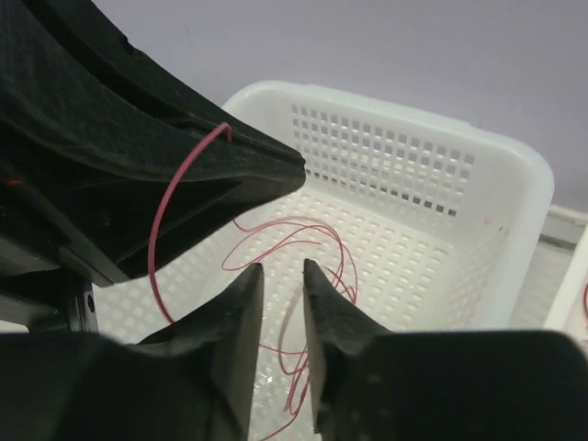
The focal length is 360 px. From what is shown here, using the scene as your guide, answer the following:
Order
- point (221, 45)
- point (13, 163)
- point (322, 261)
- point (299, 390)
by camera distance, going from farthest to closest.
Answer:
point (221, 45)
point (322, 261)
point (299, 390)
point (13, 163)

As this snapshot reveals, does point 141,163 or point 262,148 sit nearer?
point 141,163

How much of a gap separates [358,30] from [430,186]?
134 mm

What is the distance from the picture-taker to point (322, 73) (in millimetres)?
331

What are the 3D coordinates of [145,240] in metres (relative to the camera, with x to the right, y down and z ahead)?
(-0.048, 0.005, 0.116)

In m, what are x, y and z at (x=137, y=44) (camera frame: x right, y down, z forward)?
(-0.193, -0.217, 0.437)

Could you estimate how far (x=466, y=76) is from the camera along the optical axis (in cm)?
26.4

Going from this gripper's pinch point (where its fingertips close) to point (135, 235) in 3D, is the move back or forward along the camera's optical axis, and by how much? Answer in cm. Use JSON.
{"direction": "back", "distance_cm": 3.5}

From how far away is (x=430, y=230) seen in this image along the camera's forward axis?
322mm

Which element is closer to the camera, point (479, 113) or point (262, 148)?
point (262, 148)

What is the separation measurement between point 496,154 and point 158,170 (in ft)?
0.774

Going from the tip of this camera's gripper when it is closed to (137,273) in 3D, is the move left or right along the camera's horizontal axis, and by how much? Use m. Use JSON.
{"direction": "left", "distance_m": 0.047}

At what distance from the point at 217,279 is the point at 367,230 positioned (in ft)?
0.495

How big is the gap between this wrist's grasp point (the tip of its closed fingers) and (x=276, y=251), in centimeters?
20.3

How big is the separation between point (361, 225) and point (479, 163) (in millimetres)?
120

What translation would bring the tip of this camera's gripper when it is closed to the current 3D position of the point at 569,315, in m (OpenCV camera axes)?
(0.159, 0.033, 0.052)

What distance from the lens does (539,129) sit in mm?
269

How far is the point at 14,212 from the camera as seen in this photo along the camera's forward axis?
7.3 centimetres

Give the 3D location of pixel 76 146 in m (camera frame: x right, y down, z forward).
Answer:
(-0.039, -0.014, 0.065)

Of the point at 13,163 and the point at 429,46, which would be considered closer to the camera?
the point at 13,163

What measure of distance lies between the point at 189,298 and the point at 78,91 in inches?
11.67

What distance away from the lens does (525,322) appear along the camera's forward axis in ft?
0.889

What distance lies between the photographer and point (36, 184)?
73 millimetres

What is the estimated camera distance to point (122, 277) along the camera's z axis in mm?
117

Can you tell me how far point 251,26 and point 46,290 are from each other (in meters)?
0.299

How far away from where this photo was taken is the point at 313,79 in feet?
1.118

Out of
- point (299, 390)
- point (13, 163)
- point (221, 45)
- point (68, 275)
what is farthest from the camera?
point (221, 45)
